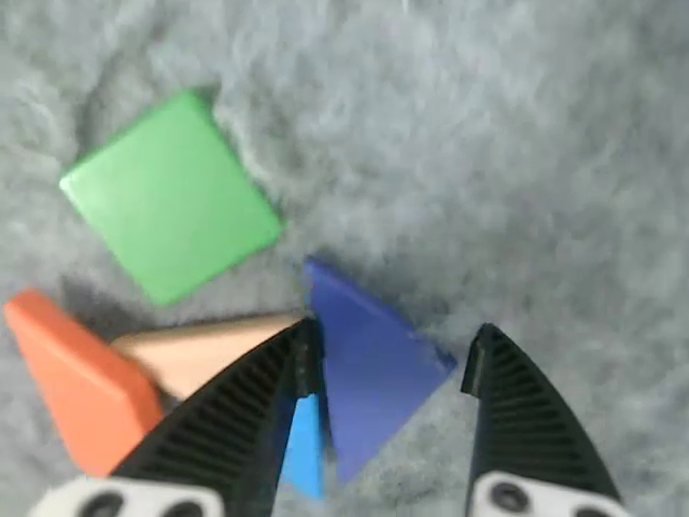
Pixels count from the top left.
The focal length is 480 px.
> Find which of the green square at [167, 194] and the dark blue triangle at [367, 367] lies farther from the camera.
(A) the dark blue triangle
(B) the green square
A
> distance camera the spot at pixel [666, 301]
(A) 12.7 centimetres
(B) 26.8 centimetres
A
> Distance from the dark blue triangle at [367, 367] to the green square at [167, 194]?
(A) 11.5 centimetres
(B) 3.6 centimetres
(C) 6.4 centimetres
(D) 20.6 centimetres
C
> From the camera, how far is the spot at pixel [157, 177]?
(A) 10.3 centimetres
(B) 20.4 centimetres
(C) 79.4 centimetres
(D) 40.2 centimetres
A
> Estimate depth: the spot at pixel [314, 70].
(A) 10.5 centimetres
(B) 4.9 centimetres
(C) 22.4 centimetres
A
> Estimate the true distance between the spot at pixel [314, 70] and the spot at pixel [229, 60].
1.8 centimetres
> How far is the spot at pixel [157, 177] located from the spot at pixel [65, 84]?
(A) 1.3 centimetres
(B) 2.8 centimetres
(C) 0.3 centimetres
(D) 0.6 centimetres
B
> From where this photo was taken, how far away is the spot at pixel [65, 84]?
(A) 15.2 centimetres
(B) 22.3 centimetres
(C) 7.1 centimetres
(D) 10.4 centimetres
D
